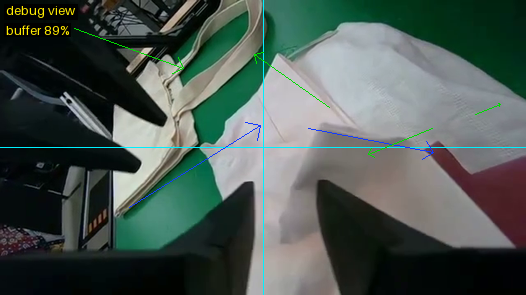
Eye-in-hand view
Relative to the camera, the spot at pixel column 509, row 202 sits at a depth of 9.9 cm.
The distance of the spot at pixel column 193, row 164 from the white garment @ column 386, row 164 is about 28.4 cm.
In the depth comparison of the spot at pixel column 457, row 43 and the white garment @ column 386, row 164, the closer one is the white garment @ column 386, row 164.
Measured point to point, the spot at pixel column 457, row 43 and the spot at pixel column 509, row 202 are 18.0 cm apart.
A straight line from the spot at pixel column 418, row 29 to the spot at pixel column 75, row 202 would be 322.0 cm long.
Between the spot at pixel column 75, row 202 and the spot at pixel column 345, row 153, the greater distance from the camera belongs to the spot at pixel column 75, row 202.
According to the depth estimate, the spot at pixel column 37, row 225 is 221.9 cm from the camera.
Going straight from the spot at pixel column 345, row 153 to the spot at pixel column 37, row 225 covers 291.9 cm.
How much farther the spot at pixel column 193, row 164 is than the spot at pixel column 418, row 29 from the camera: 11.4 cm.
